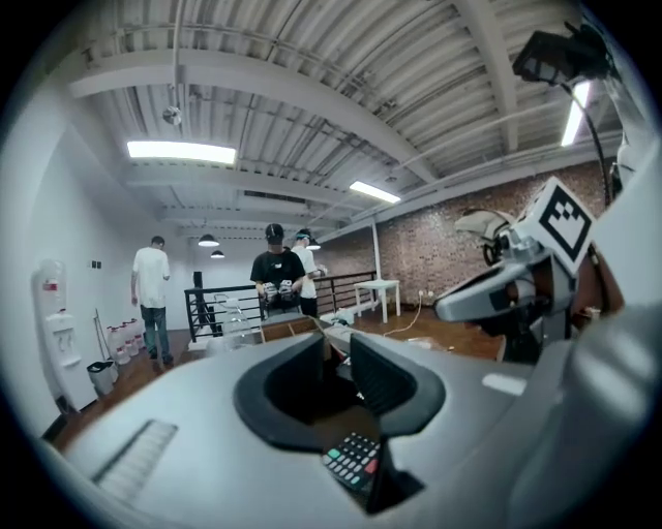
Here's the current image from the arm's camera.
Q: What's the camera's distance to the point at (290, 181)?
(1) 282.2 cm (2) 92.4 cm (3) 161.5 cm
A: 1
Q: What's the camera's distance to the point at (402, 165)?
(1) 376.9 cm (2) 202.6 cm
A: 2
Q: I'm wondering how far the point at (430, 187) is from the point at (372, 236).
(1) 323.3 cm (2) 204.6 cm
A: 2
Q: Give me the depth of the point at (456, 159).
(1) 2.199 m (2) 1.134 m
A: 1
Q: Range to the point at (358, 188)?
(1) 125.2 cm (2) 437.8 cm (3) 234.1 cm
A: 3
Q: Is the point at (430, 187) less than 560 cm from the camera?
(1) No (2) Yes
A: 2
